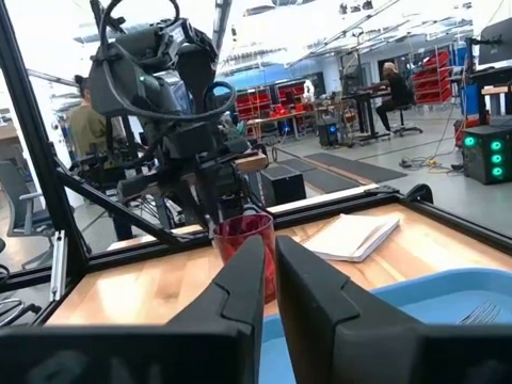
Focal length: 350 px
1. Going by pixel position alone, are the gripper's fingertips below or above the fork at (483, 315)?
above
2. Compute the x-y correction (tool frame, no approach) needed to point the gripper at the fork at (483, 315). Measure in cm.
right by 24.7, then down by 20.1
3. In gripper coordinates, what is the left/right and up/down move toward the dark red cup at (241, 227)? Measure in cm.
left by 1.3, then down by 16.2
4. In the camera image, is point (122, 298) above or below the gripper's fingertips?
below
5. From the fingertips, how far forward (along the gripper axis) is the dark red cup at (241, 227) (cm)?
33.3
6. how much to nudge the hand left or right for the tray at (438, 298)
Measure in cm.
right by 22.5
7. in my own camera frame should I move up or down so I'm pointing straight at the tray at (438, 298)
down
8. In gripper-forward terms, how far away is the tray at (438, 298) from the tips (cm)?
24.7
